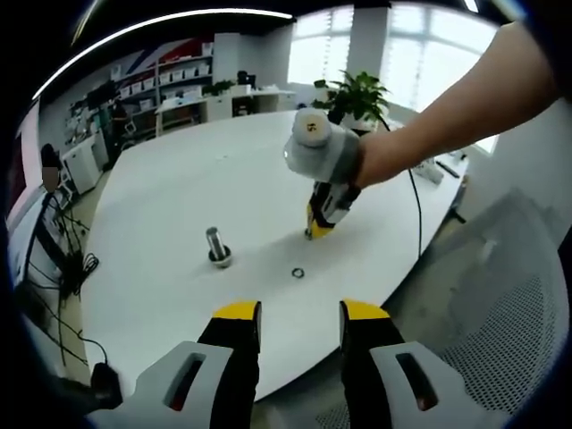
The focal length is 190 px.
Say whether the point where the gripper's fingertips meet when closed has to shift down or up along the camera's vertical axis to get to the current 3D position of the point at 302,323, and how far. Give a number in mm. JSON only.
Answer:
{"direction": "down", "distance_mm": 90}

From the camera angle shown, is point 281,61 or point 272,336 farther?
point 281,61

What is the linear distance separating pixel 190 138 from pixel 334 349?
928 mm

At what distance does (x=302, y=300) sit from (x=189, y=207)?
313 mm

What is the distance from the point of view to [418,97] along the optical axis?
5.581 ft

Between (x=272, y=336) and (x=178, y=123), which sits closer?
(x=272, y=336)

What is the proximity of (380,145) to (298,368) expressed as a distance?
28.4cm

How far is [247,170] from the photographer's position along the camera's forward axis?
0.509m

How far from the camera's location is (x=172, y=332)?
0.184 m

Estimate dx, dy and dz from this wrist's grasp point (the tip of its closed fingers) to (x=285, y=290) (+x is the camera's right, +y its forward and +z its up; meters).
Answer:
(-0.014, 0.135, -0.055)

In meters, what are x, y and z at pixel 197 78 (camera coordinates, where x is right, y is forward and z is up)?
(-2.492, 3.292, 3.506)

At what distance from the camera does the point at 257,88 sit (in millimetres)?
2909

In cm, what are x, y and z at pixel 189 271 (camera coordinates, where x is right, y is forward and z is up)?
(-17.5, 26.2, -8.6)

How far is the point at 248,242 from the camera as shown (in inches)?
12.63

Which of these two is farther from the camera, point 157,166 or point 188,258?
point 157,166

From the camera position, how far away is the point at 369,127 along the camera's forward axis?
1012mm

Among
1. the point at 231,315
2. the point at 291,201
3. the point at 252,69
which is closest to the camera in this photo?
the point at 231,315

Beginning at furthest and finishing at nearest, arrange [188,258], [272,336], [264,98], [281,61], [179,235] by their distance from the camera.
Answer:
[281,61]
[264,98]
[179,235]
[188,258]
[272,336]

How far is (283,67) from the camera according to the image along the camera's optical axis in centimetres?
332.9

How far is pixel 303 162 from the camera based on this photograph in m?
0.193

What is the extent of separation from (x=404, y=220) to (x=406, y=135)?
0.928 ft

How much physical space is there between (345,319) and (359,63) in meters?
3.220

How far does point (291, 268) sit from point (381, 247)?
0.177 meters

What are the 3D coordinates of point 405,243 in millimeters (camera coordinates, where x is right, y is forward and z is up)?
(225, 346, -53)

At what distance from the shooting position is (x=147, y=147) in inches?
26.98

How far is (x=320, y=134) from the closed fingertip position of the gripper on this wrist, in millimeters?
138

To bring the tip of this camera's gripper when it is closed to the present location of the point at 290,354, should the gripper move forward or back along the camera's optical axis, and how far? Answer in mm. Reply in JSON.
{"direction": "forward", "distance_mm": 67}
